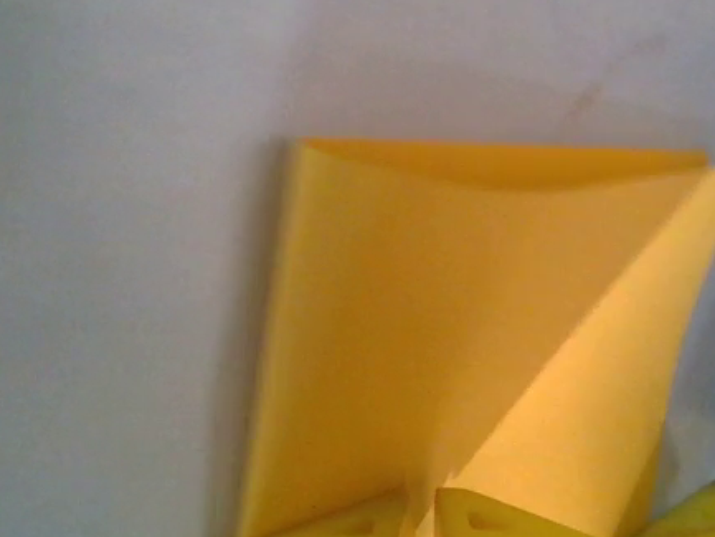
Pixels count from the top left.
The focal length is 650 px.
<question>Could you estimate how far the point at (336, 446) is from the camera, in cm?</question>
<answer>Around 8.1 centimeters.</answer>
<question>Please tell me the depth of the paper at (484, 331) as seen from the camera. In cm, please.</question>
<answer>Around 9.3 centimeters.</answer>
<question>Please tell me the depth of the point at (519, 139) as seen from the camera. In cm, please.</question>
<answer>Around 9.0 centimeters.</answer>
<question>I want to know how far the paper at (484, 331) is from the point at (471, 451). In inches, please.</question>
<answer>Around 0.8 inches.</answer>
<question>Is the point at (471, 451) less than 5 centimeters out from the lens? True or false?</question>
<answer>False.</answer>
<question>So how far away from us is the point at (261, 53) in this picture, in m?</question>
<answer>Around 0.066 meters.</answer>
